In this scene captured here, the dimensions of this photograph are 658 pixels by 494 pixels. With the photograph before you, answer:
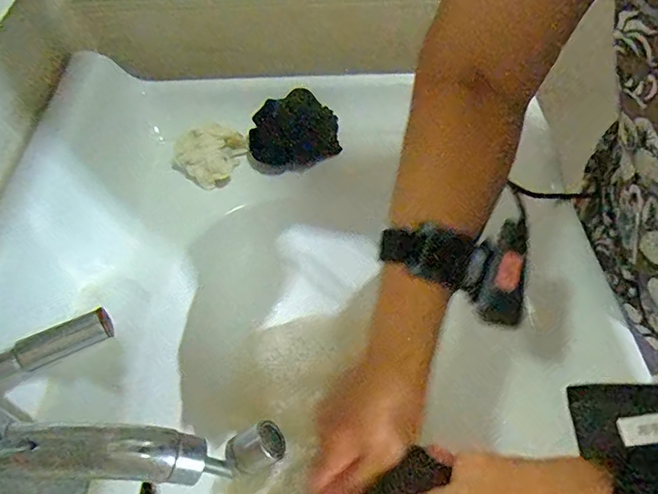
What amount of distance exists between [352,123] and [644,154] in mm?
322

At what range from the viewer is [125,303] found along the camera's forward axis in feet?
1.405

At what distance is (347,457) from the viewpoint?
0.312 metres

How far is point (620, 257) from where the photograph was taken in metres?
0.452

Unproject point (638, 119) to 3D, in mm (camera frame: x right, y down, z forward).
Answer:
(158, -65, 250)

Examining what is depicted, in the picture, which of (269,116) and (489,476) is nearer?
(489,476)

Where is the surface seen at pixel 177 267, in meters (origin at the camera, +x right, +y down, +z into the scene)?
(-0.142, 0.019, 0.461)

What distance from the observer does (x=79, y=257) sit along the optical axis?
1.383ft

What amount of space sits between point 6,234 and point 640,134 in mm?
435

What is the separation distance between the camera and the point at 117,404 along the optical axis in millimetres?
400

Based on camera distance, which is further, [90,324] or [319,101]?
[319,101]

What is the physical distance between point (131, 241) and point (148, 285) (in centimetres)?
4.6

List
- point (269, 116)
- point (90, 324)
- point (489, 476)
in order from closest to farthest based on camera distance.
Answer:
point (90, 324) → point (489, 476) → point (269, 116)

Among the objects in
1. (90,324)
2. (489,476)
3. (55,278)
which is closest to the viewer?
(90,324)

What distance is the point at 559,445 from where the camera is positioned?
40.0 cm

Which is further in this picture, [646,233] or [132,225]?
[132,225]

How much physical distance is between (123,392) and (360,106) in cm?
36.4

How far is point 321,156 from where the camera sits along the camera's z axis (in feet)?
1.768

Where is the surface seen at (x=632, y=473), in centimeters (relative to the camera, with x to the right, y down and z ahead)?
(14.6, 10.9, 23.6)

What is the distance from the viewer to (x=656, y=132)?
24.1 centimetres

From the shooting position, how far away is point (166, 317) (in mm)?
445

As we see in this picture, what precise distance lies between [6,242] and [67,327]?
205 mm
